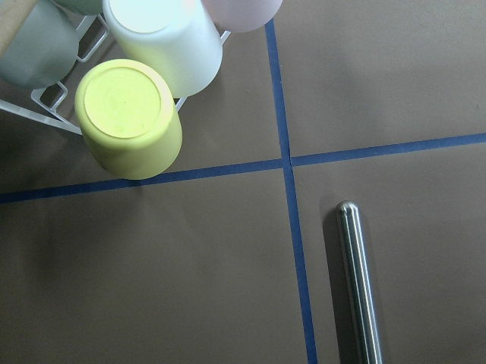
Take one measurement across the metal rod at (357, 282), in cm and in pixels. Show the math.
Actual span ≈ 1.9 cm
Opposite edges: (350, 284), (369, 281)
Span in pixels = sqrt((369 - 350)^2 + (284 - 281)^2) = 19 px
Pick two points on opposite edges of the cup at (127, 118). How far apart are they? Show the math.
Actual span ≈ 5.6 cm
Opposite edges: (83, 133), (174, 104)
Span in pixels = sqrt((174 - 83)^2 + (133 - 104)^2) = 96 px
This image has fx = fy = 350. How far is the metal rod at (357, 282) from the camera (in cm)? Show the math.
Depth = focal length * actual span / span in pixels = 350 * 1.9 / 19 = 35.0 cm
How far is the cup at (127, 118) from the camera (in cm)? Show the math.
Depth = focal length * actual span / span in pixels = 350 * 5.6 / 96 = 20.4 cm
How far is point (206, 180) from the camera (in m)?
0.365
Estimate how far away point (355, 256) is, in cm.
34.5
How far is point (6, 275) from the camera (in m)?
0.362
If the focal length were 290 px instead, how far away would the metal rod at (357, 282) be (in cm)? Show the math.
Depth = focal length * actual span / span in pixels = 290 * 1.9 / 19 = 29.0 cm
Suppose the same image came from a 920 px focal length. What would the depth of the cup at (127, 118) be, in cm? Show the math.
Depth = focal length * actual span / span in pixels = 920 * 5.6 / 96 = 53.7 cm
